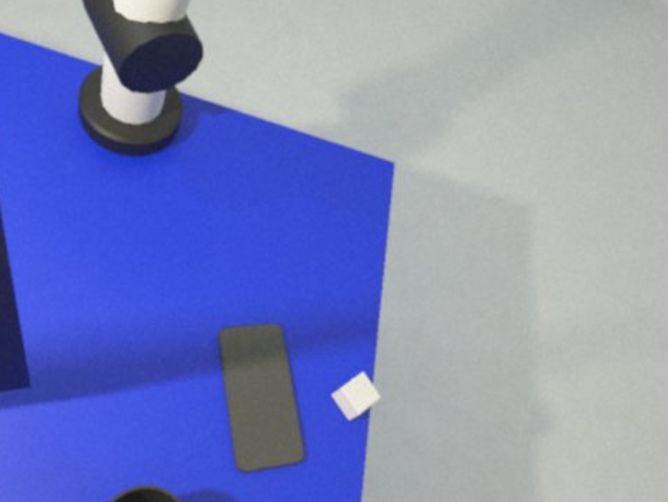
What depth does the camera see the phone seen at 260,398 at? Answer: 719 millimetres.
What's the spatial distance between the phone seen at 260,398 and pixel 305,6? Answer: 1627 millimetres.
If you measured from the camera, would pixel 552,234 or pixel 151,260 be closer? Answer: Pixel 151,260.
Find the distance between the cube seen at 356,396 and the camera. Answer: 731 millimetres.
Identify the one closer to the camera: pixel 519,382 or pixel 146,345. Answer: Pixel 146,345.
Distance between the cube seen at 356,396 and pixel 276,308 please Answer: 139 millimetres.
